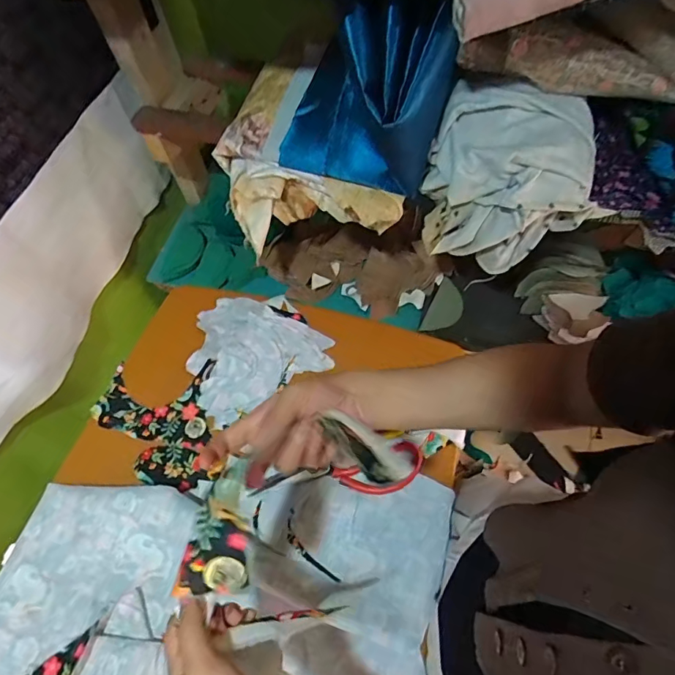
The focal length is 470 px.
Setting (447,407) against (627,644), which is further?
(447,407)

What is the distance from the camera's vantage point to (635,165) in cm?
52.4

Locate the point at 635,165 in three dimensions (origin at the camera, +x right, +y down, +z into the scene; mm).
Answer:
(331, -192, 524)

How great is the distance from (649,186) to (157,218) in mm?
832

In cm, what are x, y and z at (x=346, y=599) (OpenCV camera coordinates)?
(1.0, 27.9, 50.3)

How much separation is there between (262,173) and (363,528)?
448 millimetres

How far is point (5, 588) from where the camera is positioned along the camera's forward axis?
543 millimetres

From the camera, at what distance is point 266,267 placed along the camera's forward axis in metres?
0.838

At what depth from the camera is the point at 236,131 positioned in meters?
0.595

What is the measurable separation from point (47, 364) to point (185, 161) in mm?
411

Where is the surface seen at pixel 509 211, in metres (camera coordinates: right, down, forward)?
(0.195, -0.142, 0.534)

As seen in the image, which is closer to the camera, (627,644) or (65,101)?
(627,644)

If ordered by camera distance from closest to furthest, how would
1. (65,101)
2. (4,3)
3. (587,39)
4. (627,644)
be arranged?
(627,644) < (587,39) < (4,3) < (65,101)

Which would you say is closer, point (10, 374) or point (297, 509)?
point (297, 509)

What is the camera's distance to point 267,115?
0.601 metres

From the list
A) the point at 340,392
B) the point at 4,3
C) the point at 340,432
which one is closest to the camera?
the point at 340,432

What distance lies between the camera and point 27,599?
538 millimetres

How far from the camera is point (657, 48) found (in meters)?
0.475

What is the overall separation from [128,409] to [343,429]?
409 millimetres

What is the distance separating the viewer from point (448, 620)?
40.7cm

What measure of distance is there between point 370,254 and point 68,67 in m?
0.526

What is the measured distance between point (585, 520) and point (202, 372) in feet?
1.671

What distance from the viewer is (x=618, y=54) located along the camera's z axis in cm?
48.0
